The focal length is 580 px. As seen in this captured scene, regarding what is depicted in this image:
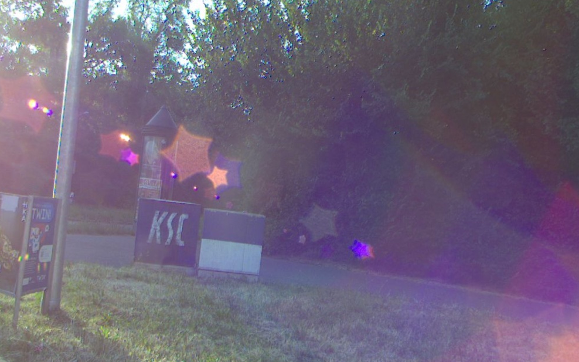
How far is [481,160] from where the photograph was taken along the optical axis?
1474 centimetres

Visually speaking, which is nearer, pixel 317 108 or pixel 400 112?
pixel 400 112

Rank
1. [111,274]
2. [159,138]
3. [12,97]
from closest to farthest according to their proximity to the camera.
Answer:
[111,274], [159,138], [12,97]

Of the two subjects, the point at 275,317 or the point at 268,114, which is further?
the point at 268,114

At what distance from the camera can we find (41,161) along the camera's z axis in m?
45.5

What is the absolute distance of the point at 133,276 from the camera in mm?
9162

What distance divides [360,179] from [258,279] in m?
6.56

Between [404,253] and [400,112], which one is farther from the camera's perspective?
[404,253]

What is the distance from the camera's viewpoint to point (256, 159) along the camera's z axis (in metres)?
18.8

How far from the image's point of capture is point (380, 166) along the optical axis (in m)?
16.4

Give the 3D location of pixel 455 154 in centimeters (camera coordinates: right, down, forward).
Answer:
(435, -64, 1559)

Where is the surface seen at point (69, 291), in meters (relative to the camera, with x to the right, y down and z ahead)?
(-2.82, 1.37, 7.20)

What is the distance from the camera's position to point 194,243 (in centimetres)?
1045

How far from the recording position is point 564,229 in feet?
47.3

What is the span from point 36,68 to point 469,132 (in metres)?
44.4

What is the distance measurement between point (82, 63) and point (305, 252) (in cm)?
1254

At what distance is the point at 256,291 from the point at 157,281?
154 centimetres

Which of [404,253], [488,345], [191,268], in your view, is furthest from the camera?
[404,253]

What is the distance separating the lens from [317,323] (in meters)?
6.85

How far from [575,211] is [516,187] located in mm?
1479

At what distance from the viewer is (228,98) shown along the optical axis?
20056 mm

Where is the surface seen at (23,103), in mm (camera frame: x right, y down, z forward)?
(-19320, -5360, 41503)

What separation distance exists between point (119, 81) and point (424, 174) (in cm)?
4477
